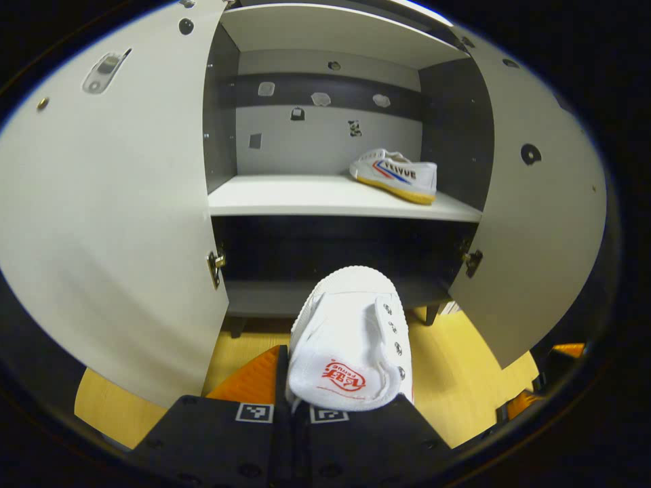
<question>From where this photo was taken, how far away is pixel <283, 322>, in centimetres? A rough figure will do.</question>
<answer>44 cm.</answer>
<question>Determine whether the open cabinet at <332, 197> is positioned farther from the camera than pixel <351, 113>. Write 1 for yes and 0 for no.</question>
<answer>0</answer>
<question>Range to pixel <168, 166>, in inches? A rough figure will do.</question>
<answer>6 in.</answer>
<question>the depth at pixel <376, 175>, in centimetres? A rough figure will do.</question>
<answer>38 cm.</answer>
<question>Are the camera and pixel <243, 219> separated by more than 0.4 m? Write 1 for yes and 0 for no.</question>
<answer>1</answer>
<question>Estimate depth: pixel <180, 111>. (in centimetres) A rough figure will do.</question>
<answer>14 cm.</answer>
